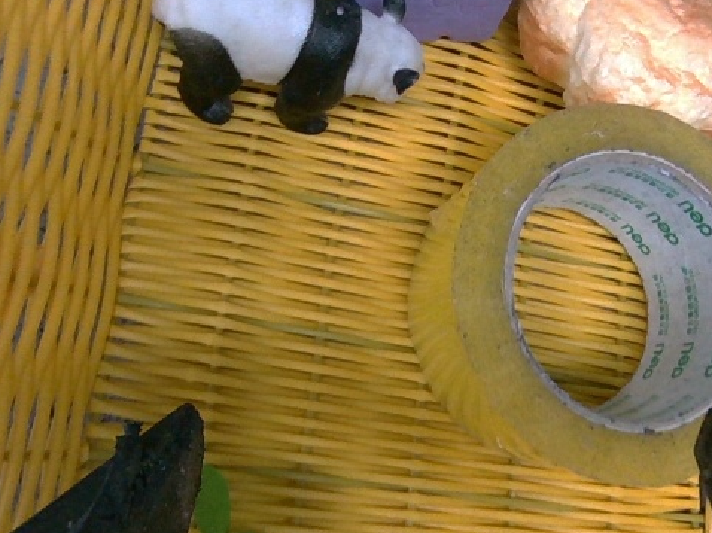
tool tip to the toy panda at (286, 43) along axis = 0.103 m
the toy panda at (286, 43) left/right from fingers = 0.039 m left
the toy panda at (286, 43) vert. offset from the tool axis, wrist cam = 0.051 m up
